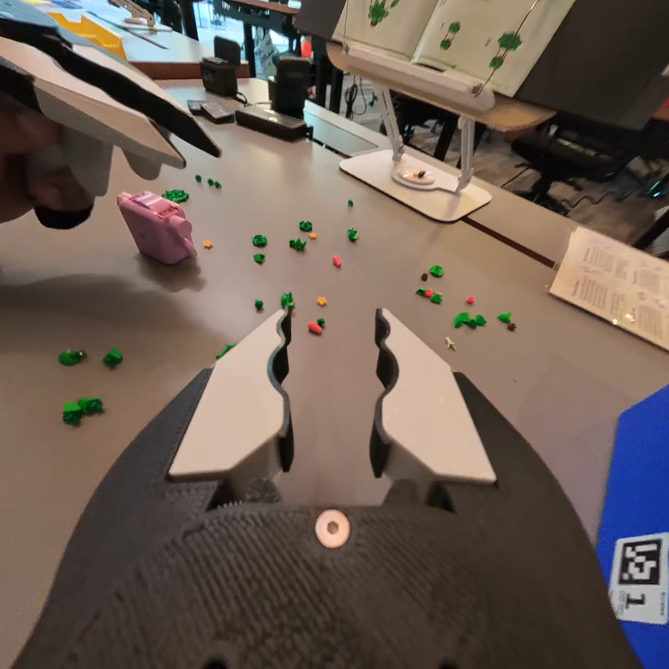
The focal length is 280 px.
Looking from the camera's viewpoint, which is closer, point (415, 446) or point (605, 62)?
point (415, 446)

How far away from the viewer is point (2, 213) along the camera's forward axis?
0.644ft

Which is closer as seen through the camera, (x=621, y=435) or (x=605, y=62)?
(x=621, y=435)

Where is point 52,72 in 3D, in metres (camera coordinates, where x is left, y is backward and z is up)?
(0.139, -0.138, 0.129)

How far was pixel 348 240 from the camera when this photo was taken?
13.28 inches

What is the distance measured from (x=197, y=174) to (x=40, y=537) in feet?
1.376

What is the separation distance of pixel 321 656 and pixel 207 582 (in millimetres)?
20

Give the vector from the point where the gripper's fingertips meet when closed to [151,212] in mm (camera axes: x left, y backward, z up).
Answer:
(156, -86, 90)

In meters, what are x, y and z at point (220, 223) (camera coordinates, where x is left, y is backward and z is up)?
(0.133, -0.326, 0.129)

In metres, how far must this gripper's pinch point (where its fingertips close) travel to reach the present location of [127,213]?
0.222

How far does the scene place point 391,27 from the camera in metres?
0.330

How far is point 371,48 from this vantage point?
34.8cm

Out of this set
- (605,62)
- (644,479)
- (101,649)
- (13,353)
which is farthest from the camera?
(605,62)

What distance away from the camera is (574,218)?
7.144 ft

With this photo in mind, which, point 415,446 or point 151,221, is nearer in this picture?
point 415,446

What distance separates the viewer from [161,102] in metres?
0.171

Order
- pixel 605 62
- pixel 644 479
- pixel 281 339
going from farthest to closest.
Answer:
pixel 605 62 > pixel 644 479 > pixel 281 339

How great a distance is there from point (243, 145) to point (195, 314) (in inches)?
15.56

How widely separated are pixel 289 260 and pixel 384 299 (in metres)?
0.108

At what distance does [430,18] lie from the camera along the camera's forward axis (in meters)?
0.305

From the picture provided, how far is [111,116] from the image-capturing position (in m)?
0.141

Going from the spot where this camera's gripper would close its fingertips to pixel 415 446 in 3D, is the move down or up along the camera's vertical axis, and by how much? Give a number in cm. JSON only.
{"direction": "down", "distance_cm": 4.2}

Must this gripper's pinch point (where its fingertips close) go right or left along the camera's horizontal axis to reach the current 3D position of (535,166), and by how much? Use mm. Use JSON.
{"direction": "right", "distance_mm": 1221}

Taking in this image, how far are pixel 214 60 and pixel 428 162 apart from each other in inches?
20.74

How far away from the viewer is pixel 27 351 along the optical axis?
0.198m

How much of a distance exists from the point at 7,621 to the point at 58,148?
25.1cm

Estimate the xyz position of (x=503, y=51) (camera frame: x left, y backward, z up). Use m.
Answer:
(-0.162, -0.269, 0.271)
